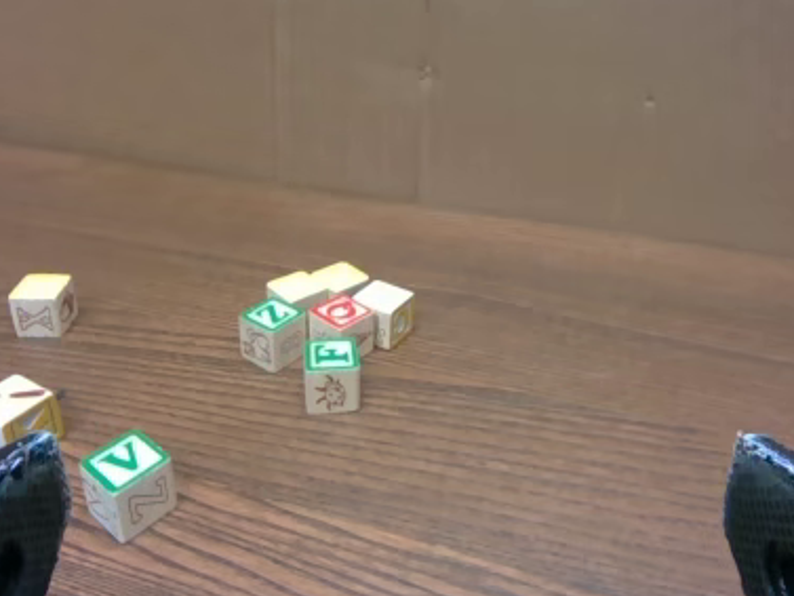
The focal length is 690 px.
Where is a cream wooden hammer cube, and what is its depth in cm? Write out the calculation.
Position in the image: (129, 466)
Opposite edges: (92, 510), (167, 456)
Apparent span = √((167 − 92)² + (510 − 456)²) = 92 px
Physical span ≈ 3.9 cm
Depth = focal length × physical span / apparent span = 690 × 3.9 / 92 = 29.2 cm
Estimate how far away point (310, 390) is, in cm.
37.8
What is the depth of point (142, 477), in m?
0.301
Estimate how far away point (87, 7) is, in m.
0.695
